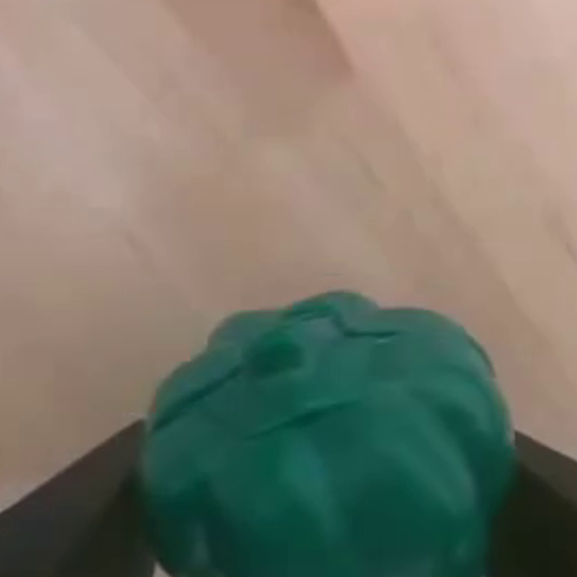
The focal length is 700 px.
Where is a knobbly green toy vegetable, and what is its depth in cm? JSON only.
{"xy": [328, 484], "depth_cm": 7.8}
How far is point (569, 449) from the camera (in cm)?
13.4
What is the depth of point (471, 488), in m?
0.083
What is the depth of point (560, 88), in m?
0.126
